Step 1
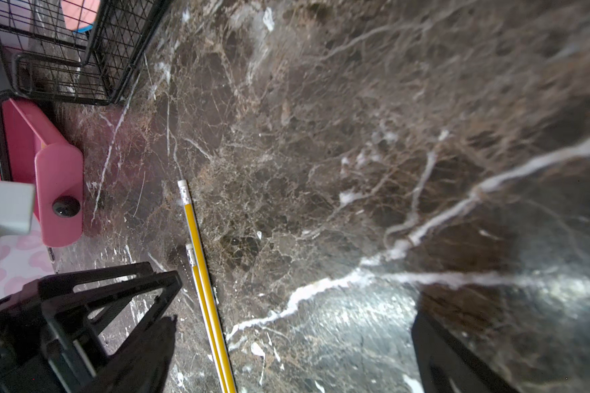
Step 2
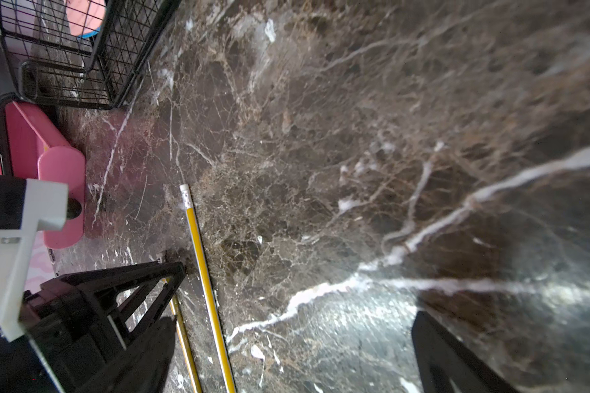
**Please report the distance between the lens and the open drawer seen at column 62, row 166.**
31.6 cm.

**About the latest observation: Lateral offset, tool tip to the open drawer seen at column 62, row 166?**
Left 31.4 cm.

